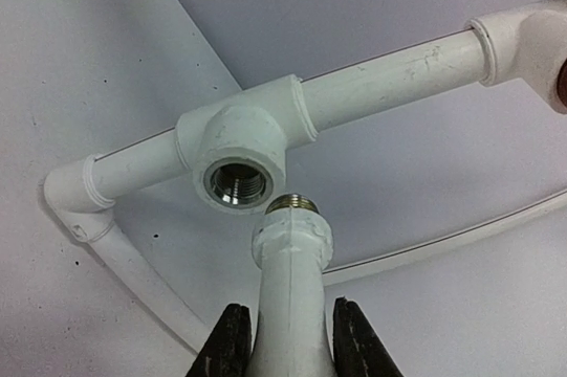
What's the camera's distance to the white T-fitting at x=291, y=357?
~6.9 centimetres
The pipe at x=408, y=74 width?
~2.5 centimetres
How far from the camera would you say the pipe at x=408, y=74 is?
~16.4 centimetres
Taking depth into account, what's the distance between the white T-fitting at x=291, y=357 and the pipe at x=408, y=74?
~13.5 centimetres
